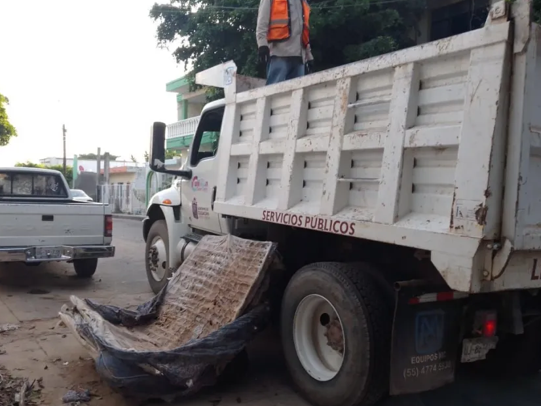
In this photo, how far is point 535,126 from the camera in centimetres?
272

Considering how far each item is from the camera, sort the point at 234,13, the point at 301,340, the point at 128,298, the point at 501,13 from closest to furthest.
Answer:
1. the point at 501,13
2. the point at 301,340
3. the point at 128,298
4. the point at 234,13

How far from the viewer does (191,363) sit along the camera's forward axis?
3503 mm

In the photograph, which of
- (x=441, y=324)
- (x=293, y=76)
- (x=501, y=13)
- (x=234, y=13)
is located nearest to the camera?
(x=501, y=13)

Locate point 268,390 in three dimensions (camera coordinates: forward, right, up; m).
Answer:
(3.96, -0.02, -1.44)

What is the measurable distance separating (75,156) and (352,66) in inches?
1723

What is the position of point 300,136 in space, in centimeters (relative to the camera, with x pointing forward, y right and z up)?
(394, 23, 50)

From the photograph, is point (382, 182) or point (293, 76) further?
point (293, 76)

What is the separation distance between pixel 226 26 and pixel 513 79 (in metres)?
9.48

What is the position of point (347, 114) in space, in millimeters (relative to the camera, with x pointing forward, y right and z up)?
(3520, 519, 600)

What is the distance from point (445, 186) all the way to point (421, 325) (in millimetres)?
847

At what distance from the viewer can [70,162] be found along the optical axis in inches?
2503

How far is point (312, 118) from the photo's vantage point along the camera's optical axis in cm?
390

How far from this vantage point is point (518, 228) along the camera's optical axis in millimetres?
2586

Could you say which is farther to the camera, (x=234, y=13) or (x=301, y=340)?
(x=234, y=13)

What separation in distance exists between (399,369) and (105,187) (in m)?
28.5

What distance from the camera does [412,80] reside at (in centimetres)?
308

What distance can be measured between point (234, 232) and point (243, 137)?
3.01 feet

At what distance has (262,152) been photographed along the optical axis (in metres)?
4.37

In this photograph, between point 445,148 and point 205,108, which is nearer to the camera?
point 445,148

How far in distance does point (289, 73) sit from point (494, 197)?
319cm

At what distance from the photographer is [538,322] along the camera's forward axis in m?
3.80

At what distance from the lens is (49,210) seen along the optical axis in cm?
709
